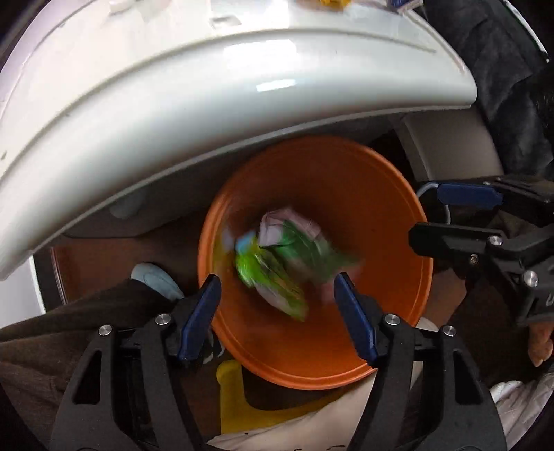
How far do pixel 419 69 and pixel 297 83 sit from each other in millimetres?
149

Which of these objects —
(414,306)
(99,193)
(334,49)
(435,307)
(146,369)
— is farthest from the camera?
(435,307)

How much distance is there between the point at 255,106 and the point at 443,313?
576mm

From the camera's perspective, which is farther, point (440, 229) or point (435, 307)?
point (435, 307)

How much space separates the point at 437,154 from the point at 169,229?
597mm

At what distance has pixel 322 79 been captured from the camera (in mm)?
104

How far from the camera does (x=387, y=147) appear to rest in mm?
472

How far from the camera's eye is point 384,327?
70 millimetres

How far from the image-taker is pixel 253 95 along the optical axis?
95 millimetres

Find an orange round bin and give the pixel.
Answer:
(311,378)

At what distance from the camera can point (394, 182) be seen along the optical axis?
0.721 ft

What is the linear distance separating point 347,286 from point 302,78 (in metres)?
0.118

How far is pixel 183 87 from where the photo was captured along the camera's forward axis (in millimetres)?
91

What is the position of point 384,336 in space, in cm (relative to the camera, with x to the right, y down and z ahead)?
(4.1, 4.3, 6.8)

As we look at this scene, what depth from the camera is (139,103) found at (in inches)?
3.37

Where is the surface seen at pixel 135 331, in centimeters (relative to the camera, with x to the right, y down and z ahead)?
(-5.9, 4.3, 6.4)

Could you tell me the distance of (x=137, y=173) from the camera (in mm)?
88

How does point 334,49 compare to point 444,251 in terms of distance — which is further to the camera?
point 334,49
